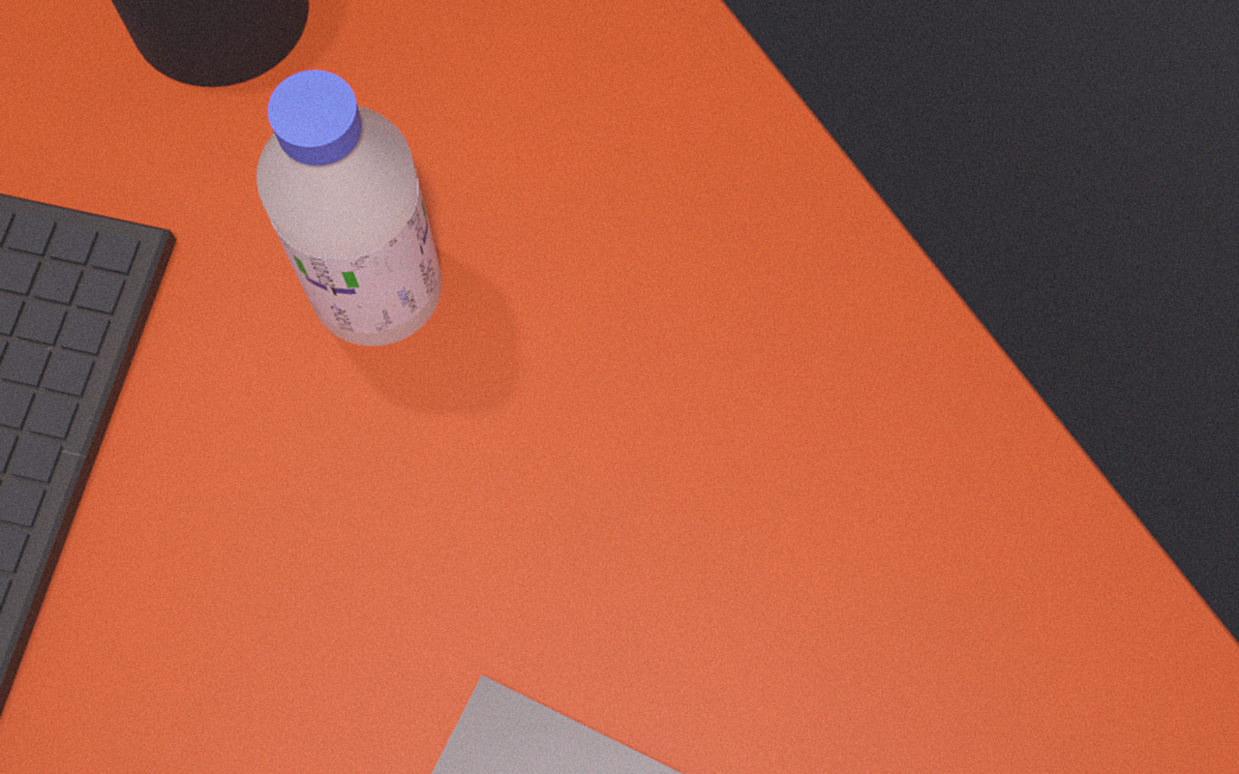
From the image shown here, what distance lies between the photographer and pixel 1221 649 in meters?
0.577

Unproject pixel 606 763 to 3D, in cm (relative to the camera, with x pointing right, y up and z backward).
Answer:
(-0.5, -14.6, -55.4)

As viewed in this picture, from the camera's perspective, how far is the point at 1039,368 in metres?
1.149

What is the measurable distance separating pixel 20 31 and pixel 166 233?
13.9cm

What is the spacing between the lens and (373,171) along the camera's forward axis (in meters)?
0.510

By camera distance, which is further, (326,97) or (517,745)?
(517,745)

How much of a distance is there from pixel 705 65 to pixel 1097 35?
1.039ft

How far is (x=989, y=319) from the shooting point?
3.868 feet

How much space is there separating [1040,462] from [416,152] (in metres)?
0.307

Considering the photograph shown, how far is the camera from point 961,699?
1.866 ft

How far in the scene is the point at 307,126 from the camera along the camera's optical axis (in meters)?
0.485

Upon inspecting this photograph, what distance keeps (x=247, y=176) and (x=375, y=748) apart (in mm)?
261

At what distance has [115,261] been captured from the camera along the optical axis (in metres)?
0.610

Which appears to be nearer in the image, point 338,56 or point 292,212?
point 292,212

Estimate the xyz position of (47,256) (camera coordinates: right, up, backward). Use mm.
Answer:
(-246, 56, -614)

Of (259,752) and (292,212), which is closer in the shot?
(292,212)

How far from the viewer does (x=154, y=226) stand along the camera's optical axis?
62.1 centimetres
